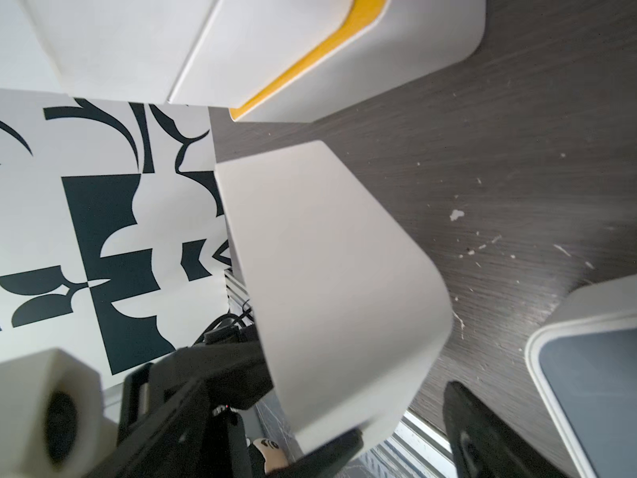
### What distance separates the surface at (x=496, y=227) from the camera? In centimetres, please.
approx. 17.7 cm

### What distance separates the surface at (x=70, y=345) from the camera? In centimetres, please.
approx. 58.2 cm

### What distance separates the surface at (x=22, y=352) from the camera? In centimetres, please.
approx. 54.5 cm

